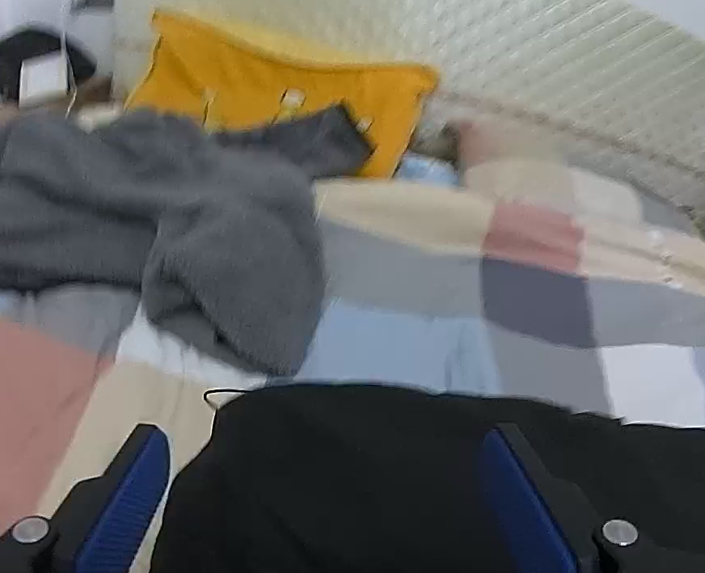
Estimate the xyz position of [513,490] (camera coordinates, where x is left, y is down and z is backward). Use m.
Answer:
(-0.033, 0.041, -0.092)

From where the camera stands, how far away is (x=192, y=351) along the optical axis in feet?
1.65

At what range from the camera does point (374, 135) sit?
0.93 metres

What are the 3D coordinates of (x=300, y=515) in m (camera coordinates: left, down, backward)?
(0.024, 0.112, -0.223)

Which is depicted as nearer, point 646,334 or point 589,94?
point 646,334

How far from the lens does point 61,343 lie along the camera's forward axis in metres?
0.47

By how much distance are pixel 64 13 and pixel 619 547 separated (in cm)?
157.7

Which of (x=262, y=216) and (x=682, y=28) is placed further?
(x=682, y=28)

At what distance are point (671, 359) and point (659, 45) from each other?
81.0cm

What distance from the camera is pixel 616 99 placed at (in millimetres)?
1024

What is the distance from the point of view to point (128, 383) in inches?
17.82

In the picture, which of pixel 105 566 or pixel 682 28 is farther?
pixel 682 28

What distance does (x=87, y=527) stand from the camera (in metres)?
0.07

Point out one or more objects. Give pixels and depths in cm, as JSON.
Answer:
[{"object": "cream quilted headboard", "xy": [533, 42], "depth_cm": 98.9}, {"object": "bright yellow cushion", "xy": [266, 90], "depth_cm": 96.0}, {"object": "black bag", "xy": [31, 46], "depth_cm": 104.8}]

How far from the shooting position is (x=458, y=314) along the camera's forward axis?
25.04 inches

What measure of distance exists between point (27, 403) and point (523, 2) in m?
1.17

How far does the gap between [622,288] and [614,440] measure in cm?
52.7

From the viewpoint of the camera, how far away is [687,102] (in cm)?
99.4
